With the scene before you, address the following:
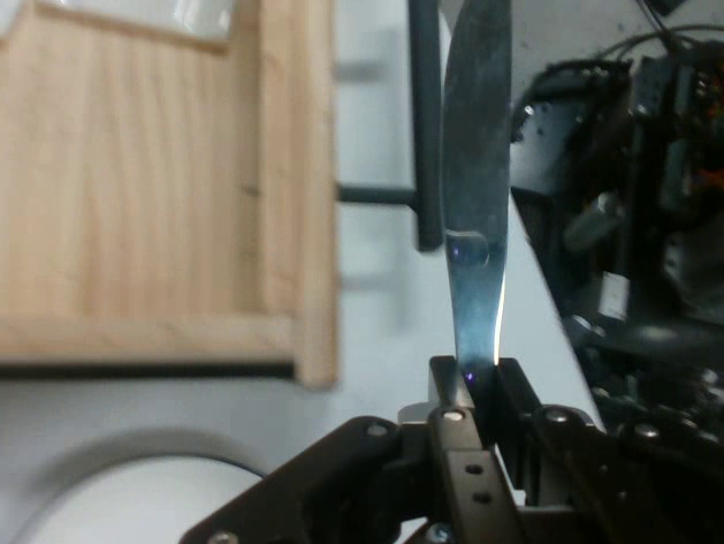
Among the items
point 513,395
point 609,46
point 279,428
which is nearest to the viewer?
point 513,395

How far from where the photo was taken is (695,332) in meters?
0.69

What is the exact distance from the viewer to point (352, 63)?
1.343 ft

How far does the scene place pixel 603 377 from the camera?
68.4cm

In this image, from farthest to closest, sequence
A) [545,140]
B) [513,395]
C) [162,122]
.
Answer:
1. [545,140]
2. [162,122]
3. [513,395]

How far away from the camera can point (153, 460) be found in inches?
12.80

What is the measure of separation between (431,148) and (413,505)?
0.745 feet

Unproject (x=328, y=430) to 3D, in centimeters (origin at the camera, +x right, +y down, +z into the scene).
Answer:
(-1.7, 8.1, 35.5)

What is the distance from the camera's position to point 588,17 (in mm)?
1094

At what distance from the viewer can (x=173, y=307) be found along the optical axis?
352 millimetres

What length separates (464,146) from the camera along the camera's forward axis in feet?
0.58

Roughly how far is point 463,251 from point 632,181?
0.55 meters

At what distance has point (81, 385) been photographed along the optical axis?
358mm

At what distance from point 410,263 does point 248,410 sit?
4.55 inches

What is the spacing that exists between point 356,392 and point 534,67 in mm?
841

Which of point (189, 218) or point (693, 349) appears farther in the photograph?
point (693, 349)

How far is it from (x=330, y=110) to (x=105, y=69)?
156 mm

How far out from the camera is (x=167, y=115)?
0.39m

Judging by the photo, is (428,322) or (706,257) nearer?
(428,322)

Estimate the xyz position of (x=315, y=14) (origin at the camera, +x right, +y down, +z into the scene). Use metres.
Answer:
(-0.021, -0.119, 0.323)

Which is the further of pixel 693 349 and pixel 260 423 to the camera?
pixel 693 349

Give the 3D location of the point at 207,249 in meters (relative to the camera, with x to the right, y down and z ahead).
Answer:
(-0.081, -0.012, 0.364)

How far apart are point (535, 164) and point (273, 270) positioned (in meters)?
0.60
